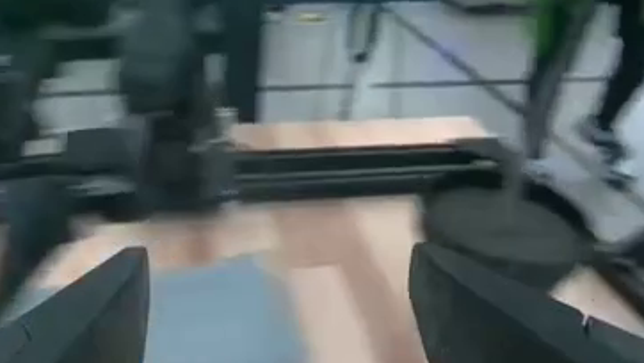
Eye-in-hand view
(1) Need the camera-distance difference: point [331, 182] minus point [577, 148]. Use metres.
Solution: -2.231 m.
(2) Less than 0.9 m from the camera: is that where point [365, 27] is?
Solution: No.
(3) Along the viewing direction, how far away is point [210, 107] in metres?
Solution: 0.540 m.
